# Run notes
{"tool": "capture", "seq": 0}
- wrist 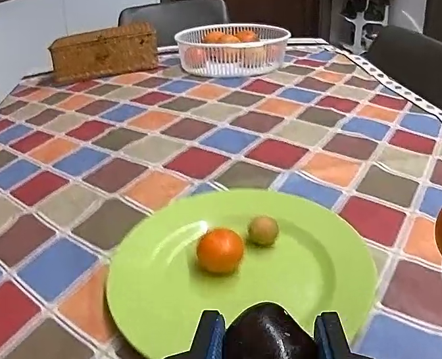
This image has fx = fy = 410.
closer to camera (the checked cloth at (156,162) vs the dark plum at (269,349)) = The dark plum.
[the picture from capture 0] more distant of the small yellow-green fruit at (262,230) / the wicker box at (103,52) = The wicker box.
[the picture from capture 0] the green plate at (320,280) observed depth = 12.4 in.
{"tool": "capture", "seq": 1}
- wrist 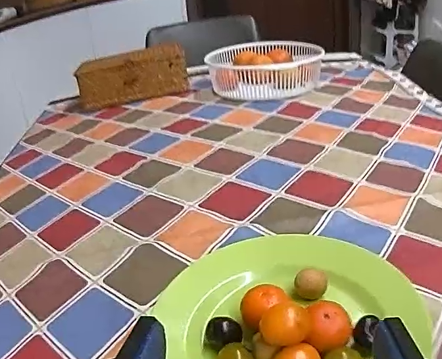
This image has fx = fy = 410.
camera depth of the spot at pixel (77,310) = 13.8 in.
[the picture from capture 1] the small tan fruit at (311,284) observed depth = 12.3 in.
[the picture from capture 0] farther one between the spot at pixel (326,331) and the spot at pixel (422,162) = The spot at pixel (422,162).
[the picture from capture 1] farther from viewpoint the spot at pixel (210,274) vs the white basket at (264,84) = The white basket at (264,84).
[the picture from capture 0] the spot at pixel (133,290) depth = 12.1 in.
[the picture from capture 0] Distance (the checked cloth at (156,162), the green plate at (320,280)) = 11.0 in.
